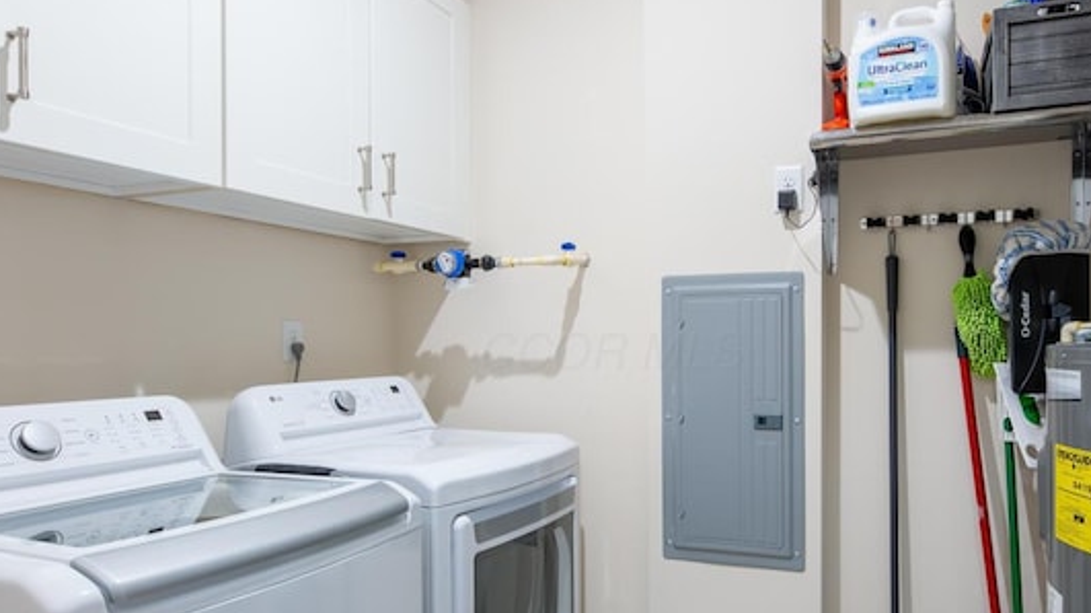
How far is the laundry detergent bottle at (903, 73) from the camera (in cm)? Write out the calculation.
Opposite edges: (904, 9), (903, 123)
Physical size ≈ 27.2 cm
Size in the image = sqrt((904 - 903)^2 + (123 - 9)^2) = 114 px
Focal length ≈ 780 px
Distance from the camera = focal length * physical size / size in the image = 780 * 27.2 / 114 = 186.1 cm
